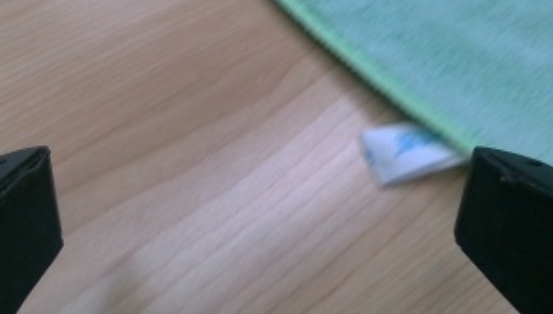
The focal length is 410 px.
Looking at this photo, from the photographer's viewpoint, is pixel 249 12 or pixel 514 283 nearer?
pixel 514 283

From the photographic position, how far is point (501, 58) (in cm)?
17.2

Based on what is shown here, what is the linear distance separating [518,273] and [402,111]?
0.285 ft

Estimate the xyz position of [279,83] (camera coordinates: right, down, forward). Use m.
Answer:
(0.001, -0.028, 0.156)

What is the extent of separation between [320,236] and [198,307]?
4.3 centimetres

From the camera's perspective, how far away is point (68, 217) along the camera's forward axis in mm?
124

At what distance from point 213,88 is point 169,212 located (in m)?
0.05

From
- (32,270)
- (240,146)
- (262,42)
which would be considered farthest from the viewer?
(262,42)

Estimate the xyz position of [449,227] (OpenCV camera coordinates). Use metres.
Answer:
(0.055, 0.023, 0.136)

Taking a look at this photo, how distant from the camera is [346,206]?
13.5 cm

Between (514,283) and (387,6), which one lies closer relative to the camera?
(514,283)

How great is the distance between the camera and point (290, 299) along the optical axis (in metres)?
0.12

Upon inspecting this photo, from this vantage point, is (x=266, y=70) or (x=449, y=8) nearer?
(x=266, y=70)

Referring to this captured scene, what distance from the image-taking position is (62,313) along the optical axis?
0.363ft

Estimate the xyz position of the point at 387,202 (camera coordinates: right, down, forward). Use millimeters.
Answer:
(36, 15, 137)

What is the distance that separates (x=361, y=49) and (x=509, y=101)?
58 mm

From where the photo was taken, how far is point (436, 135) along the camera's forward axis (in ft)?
0.48

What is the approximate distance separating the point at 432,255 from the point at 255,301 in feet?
0.19

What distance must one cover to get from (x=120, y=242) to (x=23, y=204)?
0.06 meters

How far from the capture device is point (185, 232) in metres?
0.13

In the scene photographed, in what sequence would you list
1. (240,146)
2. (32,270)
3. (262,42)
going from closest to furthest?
(32,270) → (240,146) → (262,42)

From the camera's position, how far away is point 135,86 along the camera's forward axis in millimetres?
150

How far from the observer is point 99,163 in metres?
0.13
